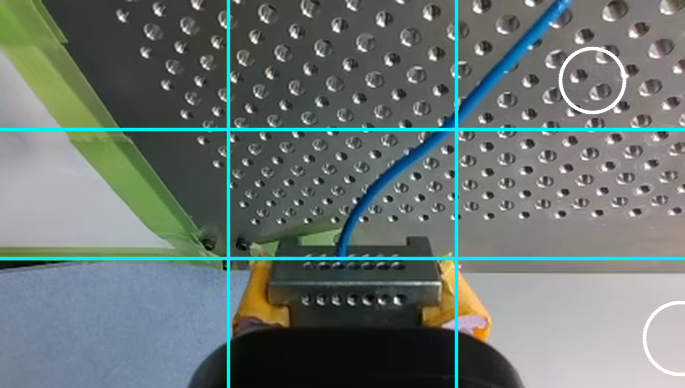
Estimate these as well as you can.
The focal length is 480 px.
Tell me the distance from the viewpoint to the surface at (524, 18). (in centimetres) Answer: 20.1
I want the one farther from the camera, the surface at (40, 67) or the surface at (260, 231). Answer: surface at (260, 231)
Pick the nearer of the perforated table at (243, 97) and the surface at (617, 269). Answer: perforated table at (243, 97)
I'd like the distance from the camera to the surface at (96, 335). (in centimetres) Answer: 53.2
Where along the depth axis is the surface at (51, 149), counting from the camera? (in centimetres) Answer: 32.2
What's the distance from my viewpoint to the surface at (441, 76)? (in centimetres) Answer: 23.0
